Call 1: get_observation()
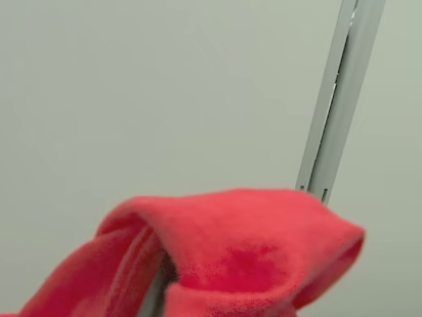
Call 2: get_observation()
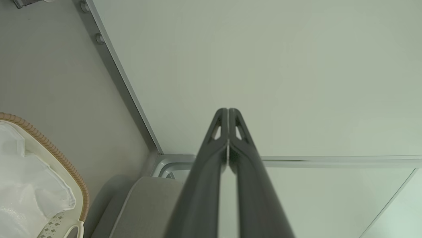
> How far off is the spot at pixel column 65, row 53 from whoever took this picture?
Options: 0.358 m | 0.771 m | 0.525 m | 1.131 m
0.525 m
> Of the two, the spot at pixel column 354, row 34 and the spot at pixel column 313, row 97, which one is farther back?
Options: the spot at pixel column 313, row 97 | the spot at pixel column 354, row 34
the spot at pixel column 313, row 97
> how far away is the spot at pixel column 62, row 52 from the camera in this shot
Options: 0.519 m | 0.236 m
0.519 m
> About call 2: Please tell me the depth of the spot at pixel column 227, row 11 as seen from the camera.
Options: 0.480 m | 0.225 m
0.480 m
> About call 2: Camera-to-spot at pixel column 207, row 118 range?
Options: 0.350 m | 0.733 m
0.733 m
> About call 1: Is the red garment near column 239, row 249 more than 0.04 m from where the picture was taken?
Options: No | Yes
Yes
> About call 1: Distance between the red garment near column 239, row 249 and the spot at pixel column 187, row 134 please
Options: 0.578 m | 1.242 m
0.578 m
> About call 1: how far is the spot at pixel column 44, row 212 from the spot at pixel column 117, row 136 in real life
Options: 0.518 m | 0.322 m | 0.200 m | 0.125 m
0.125 m
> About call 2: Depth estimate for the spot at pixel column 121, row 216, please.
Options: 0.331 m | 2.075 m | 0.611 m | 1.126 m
0.611 m
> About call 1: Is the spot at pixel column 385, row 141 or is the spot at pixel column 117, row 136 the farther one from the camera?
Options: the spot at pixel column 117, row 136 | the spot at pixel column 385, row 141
the spot at pixel column 385, row 141
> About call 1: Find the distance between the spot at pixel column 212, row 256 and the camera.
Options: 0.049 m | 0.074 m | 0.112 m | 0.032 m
0.074 m
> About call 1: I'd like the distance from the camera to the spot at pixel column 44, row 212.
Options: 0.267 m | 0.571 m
0.571 m
